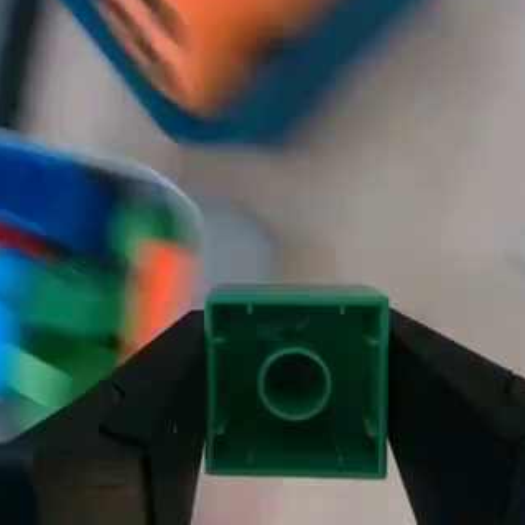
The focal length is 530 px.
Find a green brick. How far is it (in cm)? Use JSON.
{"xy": [293, 336], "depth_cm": 9.1}
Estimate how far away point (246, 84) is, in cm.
18.0
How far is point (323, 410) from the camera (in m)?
0.090
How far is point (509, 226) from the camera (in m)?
0.194
